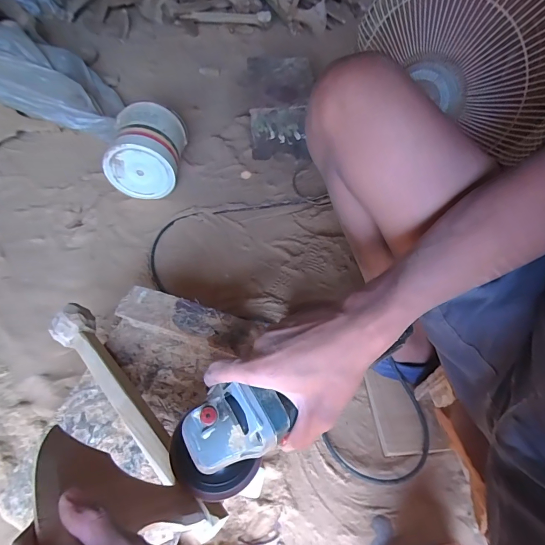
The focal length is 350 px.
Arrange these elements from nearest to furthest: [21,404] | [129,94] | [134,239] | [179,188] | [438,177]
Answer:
[438,177] → [21,404] → [134,239] → [179,188] → [129,94]

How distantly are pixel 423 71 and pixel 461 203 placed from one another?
32.3 centimetres

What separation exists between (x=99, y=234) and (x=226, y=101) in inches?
26.32

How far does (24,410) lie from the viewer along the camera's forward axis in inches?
23.21

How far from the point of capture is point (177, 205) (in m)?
0.92

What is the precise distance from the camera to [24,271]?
776 millimetres

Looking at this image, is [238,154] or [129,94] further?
[129,94]

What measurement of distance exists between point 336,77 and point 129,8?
1452mm

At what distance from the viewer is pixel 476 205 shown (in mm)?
312

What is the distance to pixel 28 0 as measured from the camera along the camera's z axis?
4.357 feet

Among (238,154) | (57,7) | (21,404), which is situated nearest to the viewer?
(21,404)

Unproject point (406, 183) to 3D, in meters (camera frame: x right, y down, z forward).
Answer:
(0.136, -0.090, 0.360)

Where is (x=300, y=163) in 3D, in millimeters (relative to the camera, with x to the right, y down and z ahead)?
(87, -340, 1108)

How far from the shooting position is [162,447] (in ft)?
1.23

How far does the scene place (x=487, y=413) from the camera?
0.37 metres

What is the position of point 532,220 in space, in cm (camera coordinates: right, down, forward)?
(21.9, -4.4, 30.1)

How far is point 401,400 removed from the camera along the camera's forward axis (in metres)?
0.59

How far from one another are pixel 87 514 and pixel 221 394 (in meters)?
0.12

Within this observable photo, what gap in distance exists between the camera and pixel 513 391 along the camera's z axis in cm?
34.1

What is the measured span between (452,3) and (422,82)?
95mm

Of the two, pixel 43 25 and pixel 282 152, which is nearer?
pixel 282 152

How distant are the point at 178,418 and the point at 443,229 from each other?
0.38 meters

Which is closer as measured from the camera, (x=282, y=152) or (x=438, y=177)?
(x=438, y=177)
